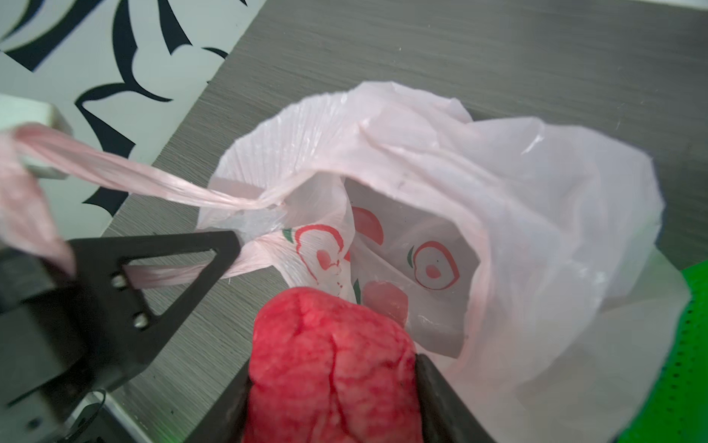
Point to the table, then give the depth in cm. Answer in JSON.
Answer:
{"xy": [462, 40], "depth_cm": 36.7}

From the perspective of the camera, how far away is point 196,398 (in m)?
0.27

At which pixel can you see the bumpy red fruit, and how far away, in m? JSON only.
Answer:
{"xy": [329, 330], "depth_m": 0.081}

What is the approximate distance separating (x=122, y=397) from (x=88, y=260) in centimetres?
28.5

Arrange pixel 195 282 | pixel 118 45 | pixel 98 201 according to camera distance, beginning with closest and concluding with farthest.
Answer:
pixel 195 282
pixel 118 45
pixel 98 201

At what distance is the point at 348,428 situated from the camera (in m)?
0.07

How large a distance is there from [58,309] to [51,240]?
26 mm

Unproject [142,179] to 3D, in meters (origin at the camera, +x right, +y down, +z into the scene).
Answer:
(-0.099, -0.018, 0.113)

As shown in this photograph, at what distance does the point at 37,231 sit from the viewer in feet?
0.29

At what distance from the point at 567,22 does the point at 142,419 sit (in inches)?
27.23

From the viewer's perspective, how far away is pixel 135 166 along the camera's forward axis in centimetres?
11.0

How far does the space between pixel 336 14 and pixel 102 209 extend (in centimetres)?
49.1

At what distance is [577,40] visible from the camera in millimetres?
344

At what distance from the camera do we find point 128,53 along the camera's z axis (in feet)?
1.16

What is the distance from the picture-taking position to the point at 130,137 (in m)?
0.39

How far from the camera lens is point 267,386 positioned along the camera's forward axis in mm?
73

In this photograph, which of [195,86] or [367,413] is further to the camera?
[195,86]

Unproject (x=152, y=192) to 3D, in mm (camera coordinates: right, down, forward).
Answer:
(-99, -13, 119)

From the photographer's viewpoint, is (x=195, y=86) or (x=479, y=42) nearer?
(x=479, y=42)
